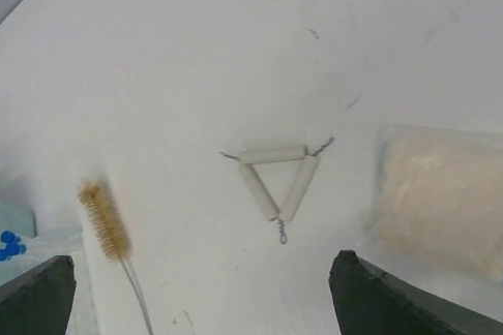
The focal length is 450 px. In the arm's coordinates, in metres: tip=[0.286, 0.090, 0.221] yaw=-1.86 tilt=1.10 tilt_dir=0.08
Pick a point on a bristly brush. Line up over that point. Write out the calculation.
Bristly brush: pixel (93, 194)
Going straight down, the gripper lands at: (376, 256)
Error right in the picture ≈ -0.278 m
Error up in the picture ≈ 0.065 m
Picture right, in the arm's axes = (cos(yaw), sin(yaw)) = (cos(-1.86), sin(-1.86)) = (-0.285, -0.958)
Picture up, in the arm's axes = (-sin(yaw), cos(yaw)) = (0.958, -0.285)
Move = error right × picture right + error up × picture up = -0.278 × (-0.285, -0.958) + 0.065 × (0.958, -0.285) = (0.141, 0.248) m
Goal = tip + move = (0.286, 0.090) + (0.141, 0.248) = (0.427, 0.338) m
Length of the move = √(0.141² + 0.248²) = 0.285 m
Lined up to begin with (within 0.02 m)? 0.285 ≥ 0.02, so no
